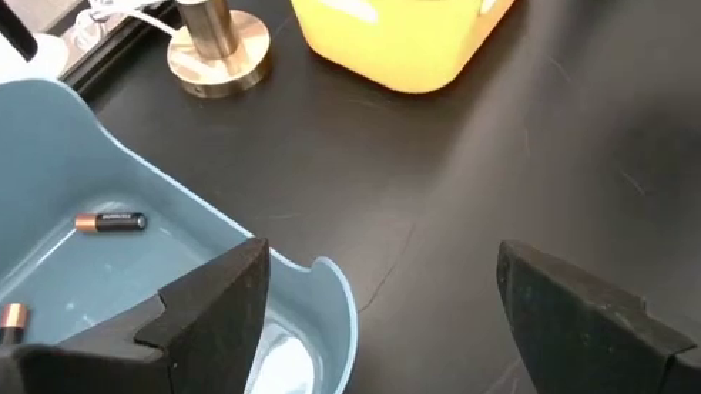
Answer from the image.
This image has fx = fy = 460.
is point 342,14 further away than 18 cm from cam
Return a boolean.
True
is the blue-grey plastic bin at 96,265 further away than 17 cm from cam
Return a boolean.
True
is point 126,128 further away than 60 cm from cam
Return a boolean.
False
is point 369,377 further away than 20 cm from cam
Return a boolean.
True
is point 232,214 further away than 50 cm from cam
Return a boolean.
False
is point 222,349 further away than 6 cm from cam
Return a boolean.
True
